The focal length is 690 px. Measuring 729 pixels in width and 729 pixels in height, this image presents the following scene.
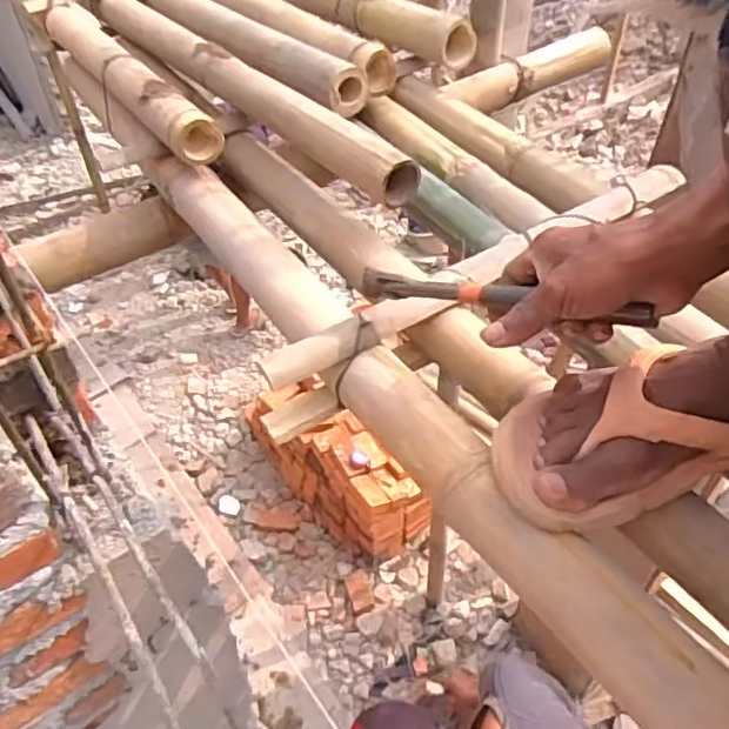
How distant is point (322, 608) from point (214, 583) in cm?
39.3

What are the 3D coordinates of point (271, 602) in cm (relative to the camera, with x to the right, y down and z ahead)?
(-32.9, 83.8, 242.9)

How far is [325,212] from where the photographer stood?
71.3cm

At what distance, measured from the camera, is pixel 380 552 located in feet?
8.261

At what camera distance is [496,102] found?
3.359ft

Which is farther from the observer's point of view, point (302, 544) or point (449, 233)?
point (302, 544)

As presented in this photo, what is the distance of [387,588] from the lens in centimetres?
251.7

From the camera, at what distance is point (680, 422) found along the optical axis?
1.444 ft

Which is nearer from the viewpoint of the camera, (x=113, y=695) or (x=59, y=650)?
(x=59, y=650)

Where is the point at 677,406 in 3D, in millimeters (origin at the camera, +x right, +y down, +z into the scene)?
(200, 27, 442)

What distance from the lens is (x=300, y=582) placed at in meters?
2.516

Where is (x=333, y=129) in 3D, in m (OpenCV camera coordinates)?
(-0.030, -0.223, 0.658)

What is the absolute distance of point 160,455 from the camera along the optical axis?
2799mm

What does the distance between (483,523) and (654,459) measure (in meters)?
0.120

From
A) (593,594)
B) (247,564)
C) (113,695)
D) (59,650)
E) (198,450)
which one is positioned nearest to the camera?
(593,594)

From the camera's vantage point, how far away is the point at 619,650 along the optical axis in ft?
1.350

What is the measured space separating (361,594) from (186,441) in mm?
970

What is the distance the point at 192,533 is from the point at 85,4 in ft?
6.213

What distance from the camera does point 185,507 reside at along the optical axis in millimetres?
2624

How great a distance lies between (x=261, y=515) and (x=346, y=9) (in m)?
2.077

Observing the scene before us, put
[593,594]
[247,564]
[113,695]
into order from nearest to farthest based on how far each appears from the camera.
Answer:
[593,594], [113,695], [247,564]

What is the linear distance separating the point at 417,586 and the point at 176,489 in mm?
993

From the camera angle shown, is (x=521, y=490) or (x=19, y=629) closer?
(x=521, y=490)
